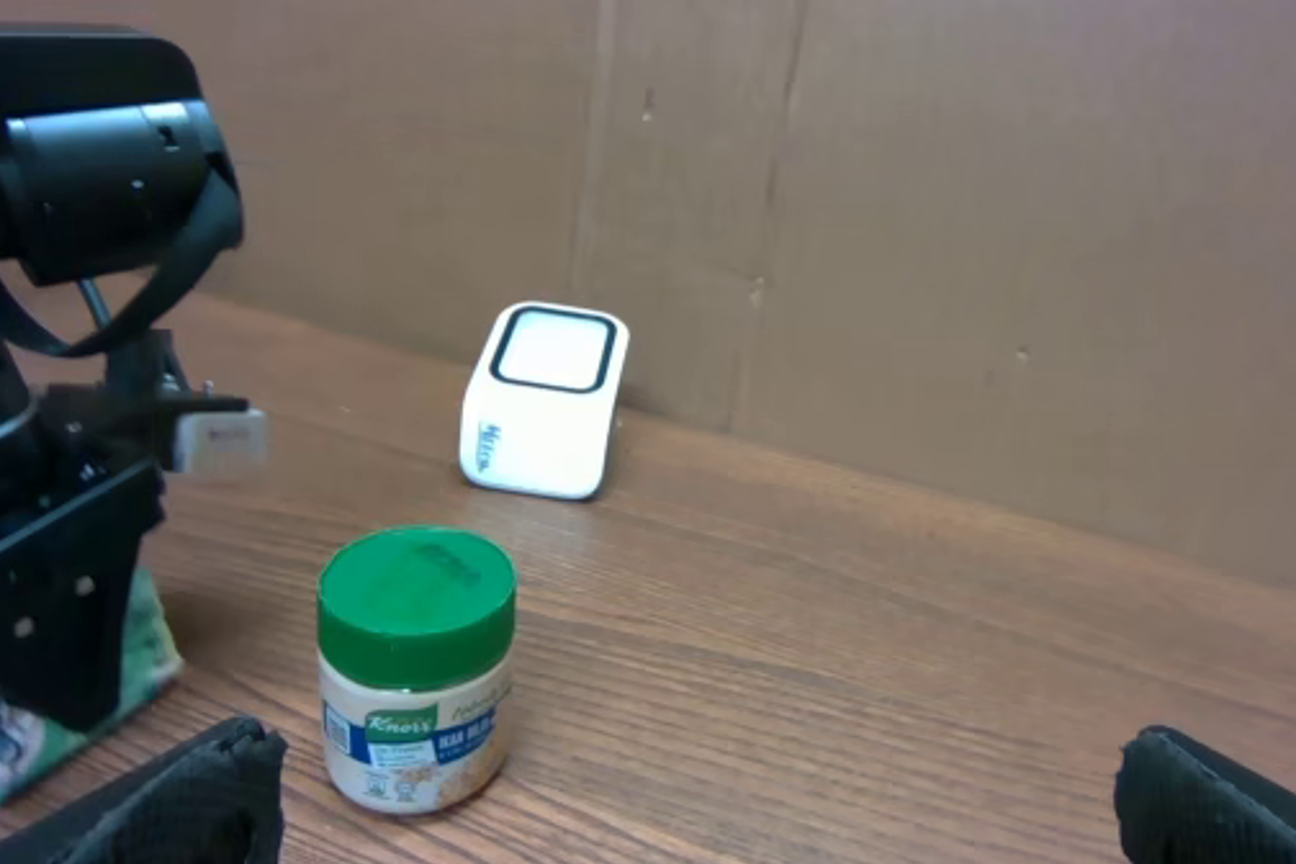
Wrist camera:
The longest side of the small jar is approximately ten centimetres.
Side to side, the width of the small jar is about six centimetres.
